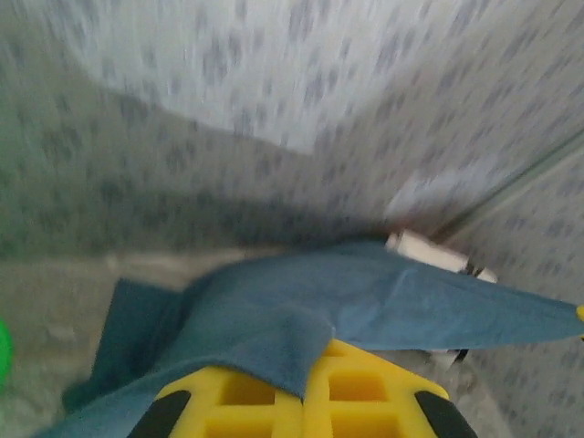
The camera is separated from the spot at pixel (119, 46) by 28.2 centimeters.
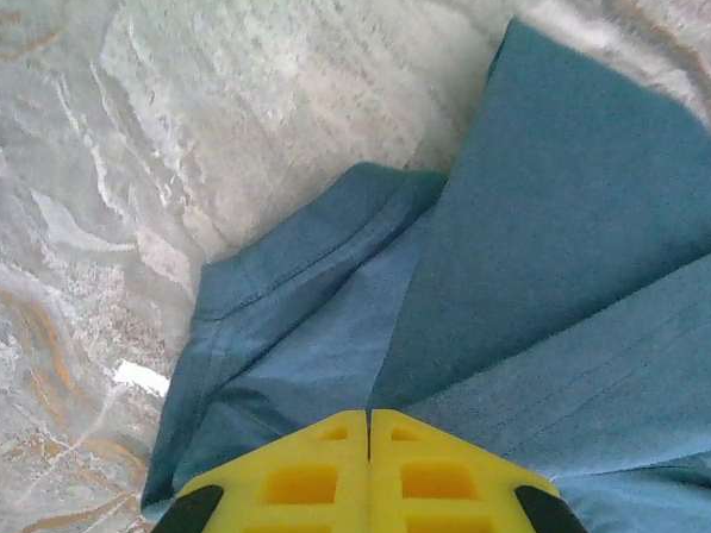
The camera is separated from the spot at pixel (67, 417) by 17.7 centimeters.
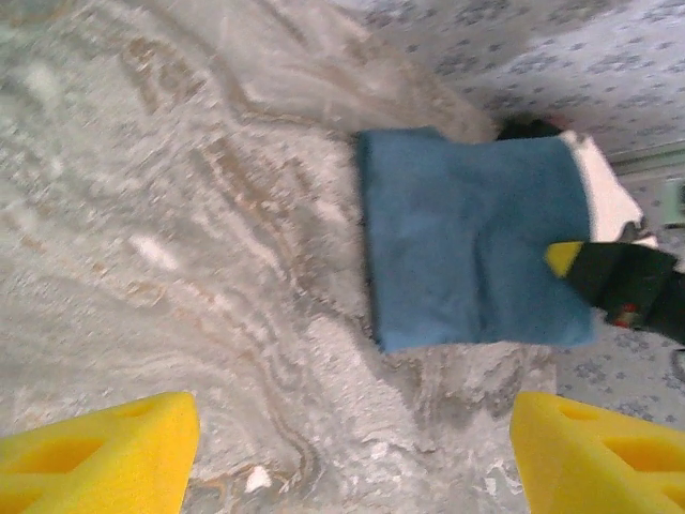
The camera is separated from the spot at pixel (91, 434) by 7.2 centimeters.
